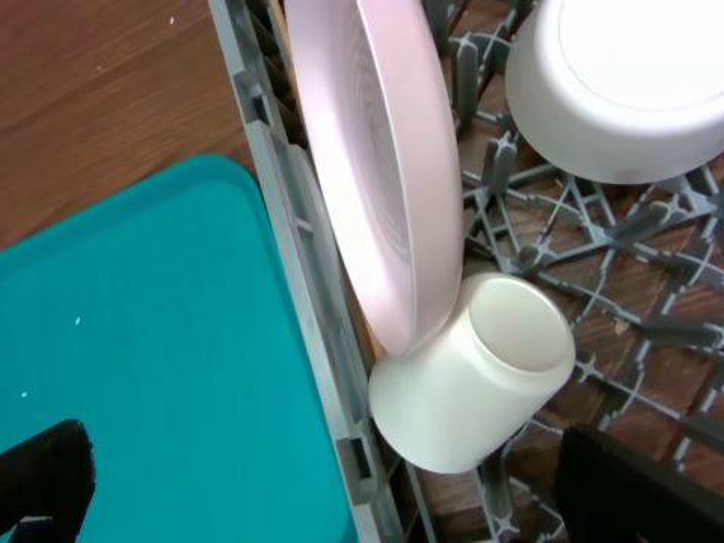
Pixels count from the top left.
how far away is the white cup at (478, 377) from the upturned bowl at (644, 76) Estimated: 0.145m.
Camera-wise, the spot at (216, 386) or the spot at (29, 465), which is closer? The spot at (29, 465) is closer.
What's the z-distance of the upturned bowl at (644, 76) from the camera? Its depth is about 0.214m.
What's farther from the viewpoint: the white cup at (478, 377) or the spot at (254, 400)? I'd go with the spot at (254, 400).
